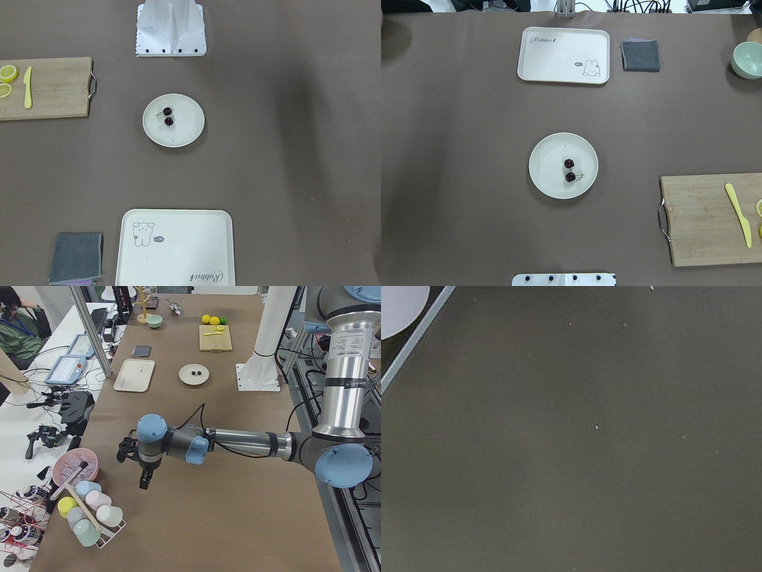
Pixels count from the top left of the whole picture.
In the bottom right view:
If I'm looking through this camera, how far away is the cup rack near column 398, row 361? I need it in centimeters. about 38.9 cm
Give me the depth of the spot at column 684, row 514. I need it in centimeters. about 38.9 cm
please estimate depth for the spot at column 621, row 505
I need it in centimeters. about 38.7 cm
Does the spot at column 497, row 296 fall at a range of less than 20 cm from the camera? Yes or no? no
